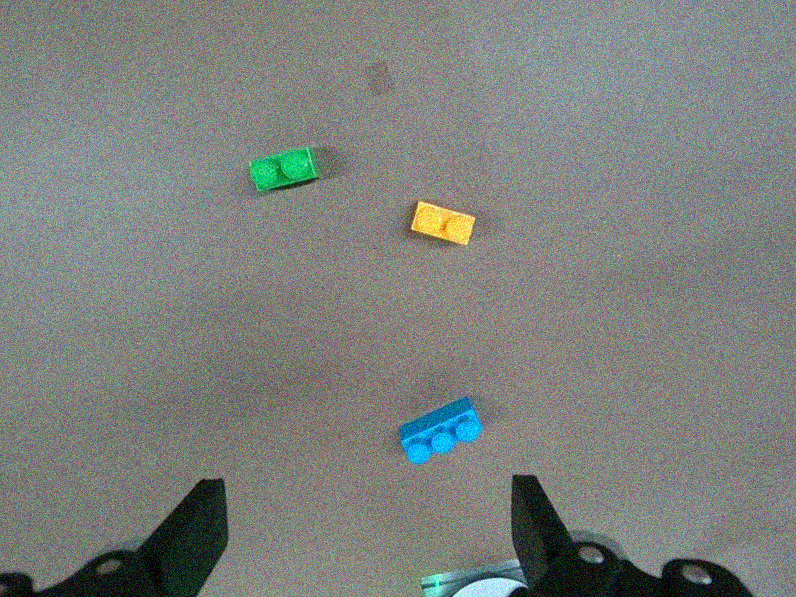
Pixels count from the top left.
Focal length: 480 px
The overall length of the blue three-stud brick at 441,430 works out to 3.7in.
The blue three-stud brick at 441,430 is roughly 2.1in across.
